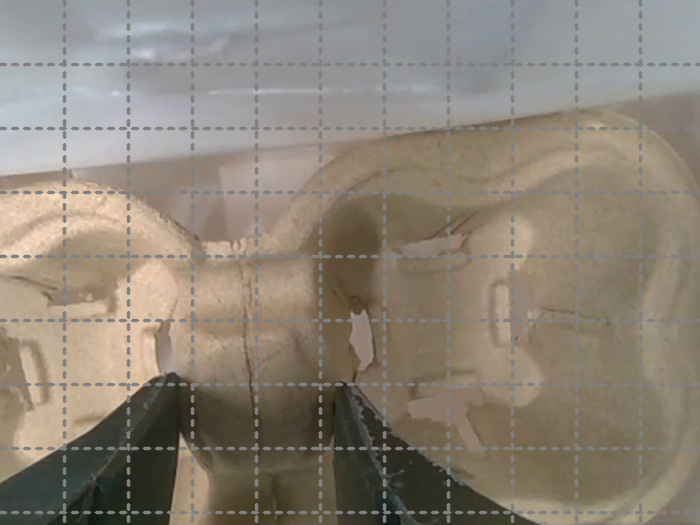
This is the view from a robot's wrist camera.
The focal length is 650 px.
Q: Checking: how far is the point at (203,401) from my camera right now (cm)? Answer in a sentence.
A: The point at (203,401) sits 13 cm from the camera.
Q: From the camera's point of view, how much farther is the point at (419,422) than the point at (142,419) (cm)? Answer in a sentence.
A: Depth-wise, the point at (419,422) exceeds the point at (142,419) by 5 cm.
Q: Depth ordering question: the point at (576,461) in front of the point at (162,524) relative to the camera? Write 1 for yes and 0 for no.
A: 0
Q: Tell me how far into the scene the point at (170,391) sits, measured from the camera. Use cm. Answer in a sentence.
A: The point at (170,391) is at a depth of 13 cm.
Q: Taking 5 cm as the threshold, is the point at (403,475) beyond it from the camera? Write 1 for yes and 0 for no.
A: 1
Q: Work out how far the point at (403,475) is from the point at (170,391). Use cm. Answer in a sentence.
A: The distance of the point at (403,475) from the point at (170,391) is about 6 cm.
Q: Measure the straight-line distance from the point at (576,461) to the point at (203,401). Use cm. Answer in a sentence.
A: The Euclidean distance from the point at (576,461) to the point at (203,401) measures 9 cm.
